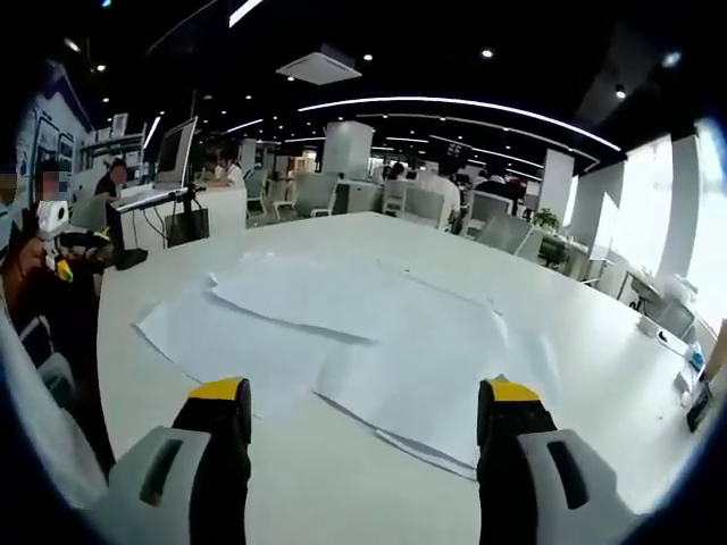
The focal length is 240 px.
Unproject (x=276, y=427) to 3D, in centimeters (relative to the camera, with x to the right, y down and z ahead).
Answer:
(-7.7, 13.4, 17.1)

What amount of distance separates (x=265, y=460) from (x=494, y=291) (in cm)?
53.9

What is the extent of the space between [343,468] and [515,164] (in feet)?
21.555

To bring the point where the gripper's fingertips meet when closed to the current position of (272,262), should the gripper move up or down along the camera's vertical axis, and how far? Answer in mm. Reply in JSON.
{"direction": "up", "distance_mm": 84}

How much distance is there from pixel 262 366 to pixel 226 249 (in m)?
0.419

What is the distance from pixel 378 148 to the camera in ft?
18.958

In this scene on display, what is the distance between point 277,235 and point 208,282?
33.2 centimetres

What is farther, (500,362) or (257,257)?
(257,257)

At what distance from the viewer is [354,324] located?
0.334 metres

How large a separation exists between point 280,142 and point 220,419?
6.233 m

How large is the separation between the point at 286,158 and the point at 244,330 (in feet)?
19.118

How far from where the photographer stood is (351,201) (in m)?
3.716

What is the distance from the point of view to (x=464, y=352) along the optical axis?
295mm

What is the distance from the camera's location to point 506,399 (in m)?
0.073

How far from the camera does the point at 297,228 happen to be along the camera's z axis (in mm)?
770

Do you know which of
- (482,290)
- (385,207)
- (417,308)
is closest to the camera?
(417,308)

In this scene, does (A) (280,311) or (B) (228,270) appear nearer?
(A) (280,311)

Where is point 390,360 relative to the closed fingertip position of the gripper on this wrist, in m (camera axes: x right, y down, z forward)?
(0.020, 0.046, 0.146)

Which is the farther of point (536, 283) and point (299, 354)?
point (536, 283)

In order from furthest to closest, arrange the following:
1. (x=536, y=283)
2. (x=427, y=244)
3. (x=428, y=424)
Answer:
(x=427, y=244) → (x=536, y=283) → (x=428, y=424)

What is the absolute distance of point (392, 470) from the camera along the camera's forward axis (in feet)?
0.480

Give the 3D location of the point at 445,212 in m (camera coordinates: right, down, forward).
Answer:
(0.813, -0.627, 2.219)

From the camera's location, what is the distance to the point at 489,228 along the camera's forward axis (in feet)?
3.985

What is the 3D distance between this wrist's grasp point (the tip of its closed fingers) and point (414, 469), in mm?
112

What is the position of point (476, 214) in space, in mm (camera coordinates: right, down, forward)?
(1127, -622, 2152)

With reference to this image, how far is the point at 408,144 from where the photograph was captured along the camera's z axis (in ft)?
17.609

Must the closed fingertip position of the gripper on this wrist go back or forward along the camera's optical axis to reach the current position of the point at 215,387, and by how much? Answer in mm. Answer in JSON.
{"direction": "back", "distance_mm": 56}
